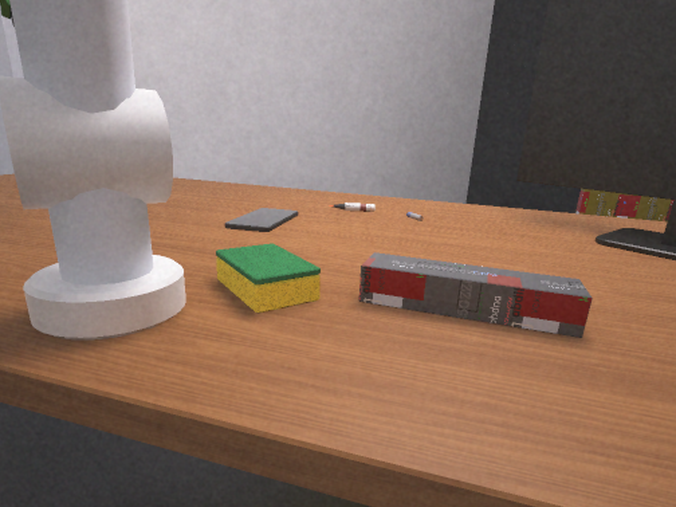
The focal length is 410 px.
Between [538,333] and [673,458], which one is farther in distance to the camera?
[538,333]

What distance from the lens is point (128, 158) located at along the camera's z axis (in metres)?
0.292

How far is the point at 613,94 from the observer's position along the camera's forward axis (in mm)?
688

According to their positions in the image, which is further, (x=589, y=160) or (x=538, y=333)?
(x=589, y=160)

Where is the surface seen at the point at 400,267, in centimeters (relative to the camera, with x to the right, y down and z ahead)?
(5.7, 1.4, 37.5)

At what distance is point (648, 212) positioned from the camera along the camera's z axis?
1937 mm

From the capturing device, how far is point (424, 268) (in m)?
0.375

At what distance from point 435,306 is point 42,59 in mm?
330

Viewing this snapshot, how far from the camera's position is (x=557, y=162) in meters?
0.769

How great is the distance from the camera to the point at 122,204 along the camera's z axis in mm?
307

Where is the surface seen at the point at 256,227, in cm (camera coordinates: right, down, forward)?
(-12.4, -3.8, 64.1)

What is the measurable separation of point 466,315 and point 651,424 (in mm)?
153

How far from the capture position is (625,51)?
0.668m

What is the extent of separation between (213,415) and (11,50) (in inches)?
85.47

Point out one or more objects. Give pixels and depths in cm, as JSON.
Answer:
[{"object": "box", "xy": [476, 293], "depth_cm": 35.0}, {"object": "sponge", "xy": [267, 276], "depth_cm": 35.0}, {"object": "phone", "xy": [262, 220], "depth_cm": 68.4}, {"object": "monitor", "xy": [663, 94], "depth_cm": 63.7}]

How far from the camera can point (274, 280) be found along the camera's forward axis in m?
0.353

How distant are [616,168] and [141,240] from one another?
2.414 feet

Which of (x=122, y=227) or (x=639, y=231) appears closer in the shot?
(x=122, y=227)
